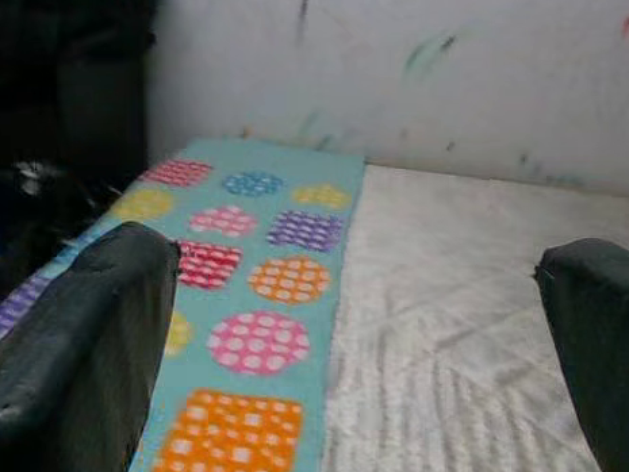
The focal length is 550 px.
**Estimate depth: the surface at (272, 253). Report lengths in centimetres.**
91.6

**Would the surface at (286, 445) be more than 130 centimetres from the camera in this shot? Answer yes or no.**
No.

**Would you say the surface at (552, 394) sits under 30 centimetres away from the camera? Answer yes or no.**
No.

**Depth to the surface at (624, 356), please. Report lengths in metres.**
0.077

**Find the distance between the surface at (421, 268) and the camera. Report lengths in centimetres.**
92.4

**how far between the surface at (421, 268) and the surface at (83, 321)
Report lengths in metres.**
0.884

